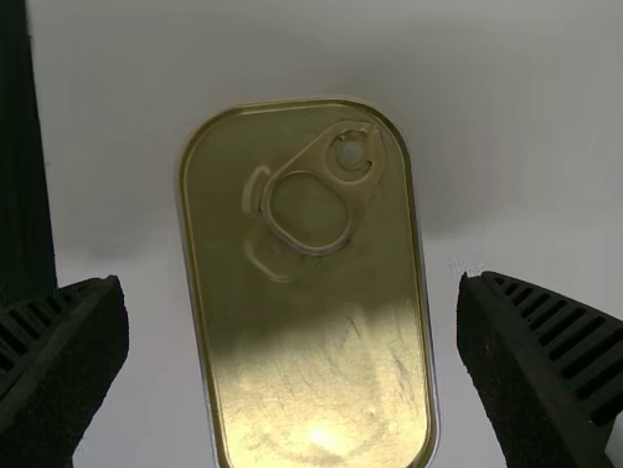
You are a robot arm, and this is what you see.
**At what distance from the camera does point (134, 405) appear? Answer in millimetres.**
Roughly 163mm.

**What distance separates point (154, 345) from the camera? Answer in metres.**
I'd estimate 0.163m.

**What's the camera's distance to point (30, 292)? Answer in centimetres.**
Depth: 16.1cm.

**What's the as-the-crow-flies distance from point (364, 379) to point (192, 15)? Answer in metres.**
Estimated: 0.123m.

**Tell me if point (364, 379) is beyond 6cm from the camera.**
yes

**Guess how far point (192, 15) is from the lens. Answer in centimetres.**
About 15.9cm from the camera.

